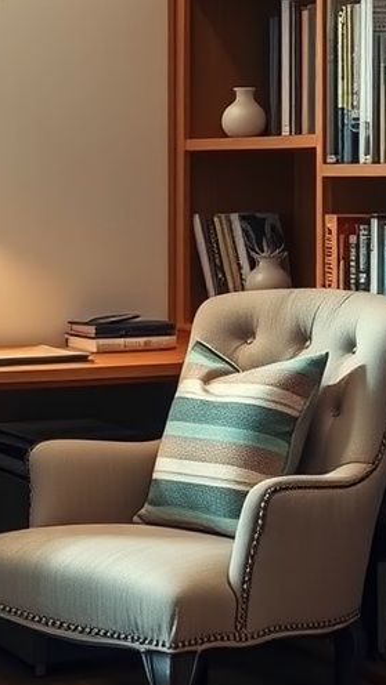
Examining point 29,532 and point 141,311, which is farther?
point 141,311

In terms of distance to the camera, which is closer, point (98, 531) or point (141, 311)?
point (98, 531)

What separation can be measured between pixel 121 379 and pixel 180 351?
332mm

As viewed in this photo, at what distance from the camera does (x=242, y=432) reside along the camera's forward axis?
12.0 ft

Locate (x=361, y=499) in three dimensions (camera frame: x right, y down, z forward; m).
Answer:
(0.34, 0.32, 3.62)

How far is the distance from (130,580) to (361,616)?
97 centimetres

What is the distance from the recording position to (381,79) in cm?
395

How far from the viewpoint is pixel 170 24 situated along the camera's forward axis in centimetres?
473

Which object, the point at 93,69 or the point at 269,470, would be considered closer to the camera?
the point at 269,470

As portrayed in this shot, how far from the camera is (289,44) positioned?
4.52 meters

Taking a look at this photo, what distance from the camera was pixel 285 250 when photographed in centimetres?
467

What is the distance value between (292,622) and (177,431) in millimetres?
501

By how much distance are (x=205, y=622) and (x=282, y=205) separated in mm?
1794

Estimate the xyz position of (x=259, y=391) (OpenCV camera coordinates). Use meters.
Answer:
(0.14, 0.10, 3.67)

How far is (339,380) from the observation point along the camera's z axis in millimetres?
3770

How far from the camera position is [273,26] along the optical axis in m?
4.66

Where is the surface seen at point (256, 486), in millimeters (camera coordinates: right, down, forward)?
(123, 279, 3461)

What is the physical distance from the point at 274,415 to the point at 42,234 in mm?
1192

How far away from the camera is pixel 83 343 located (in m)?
4.43

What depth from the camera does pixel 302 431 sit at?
12.2 feet

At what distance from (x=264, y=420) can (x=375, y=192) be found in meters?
0.84
